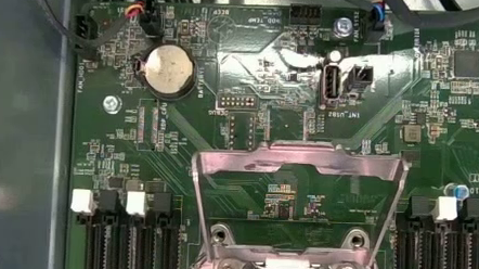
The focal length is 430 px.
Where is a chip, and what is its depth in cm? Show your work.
Position in the image: (466, 60)
Opposite edges: (467, 50), (467, 77)
Size in pixels = 77 - 50 = 27 px
True size ≈ 1.1 cm
Depth = focal length × true size / size in pixels = 430 × 1.1 / 27 = 17.5 cm
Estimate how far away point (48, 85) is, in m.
0.16
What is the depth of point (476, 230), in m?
0.16
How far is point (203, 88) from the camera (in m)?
0.18
